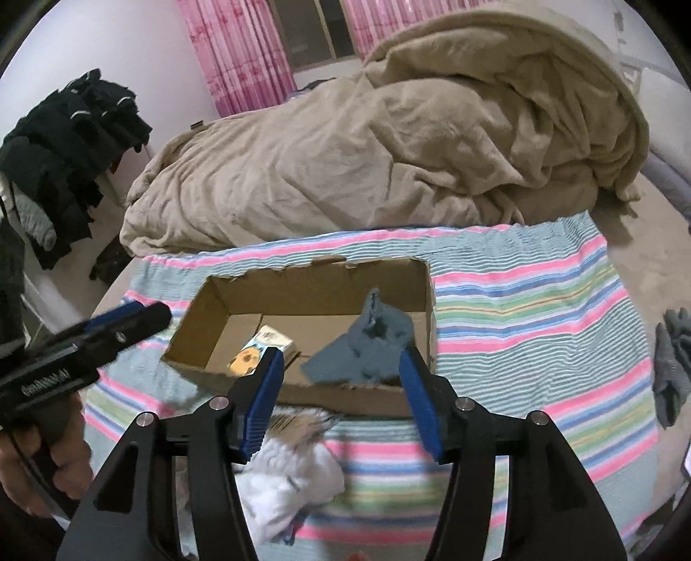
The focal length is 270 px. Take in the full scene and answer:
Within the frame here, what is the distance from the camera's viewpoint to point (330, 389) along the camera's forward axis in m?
0.165

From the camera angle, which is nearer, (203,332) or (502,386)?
(502,386)

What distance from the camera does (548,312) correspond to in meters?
0.235

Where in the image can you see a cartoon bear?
(255,352)

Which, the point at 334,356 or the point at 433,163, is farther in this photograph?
the point at 433,163

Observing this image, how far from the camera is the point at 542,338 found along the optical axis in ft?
0.704

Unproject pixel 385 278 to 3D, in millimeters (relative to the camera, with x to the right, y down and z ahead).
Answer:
(41, -4, 250)

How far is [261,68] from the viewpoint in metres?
1.841

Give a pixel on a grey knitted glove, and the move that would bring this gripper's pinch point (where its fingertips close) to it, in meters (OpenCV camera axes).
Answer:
(367,345), offset (0.018, 0.009, 0.059)

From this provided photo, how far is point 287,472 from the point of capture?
0.139 metres

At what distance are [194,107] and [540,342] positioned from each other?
9.802ft

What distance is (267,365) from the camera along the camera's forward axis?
101mm

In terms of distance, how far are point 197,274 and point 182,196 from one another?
0.218m

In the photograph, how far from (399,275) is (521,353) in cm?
14.6

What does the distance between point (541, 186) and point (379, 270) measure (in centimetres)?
29.5

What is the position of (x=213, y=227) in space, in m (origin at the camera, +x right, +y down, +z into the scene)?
(-0.244, -0.106, 0.457)

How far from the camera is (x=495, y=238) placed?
298 mm

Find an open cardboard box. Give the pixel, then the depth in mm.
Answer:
(302, 276), 270 mm

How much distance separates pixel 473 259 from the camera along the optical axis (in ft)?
0.956

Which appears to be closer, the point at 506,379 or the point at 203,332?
the point at 506,379
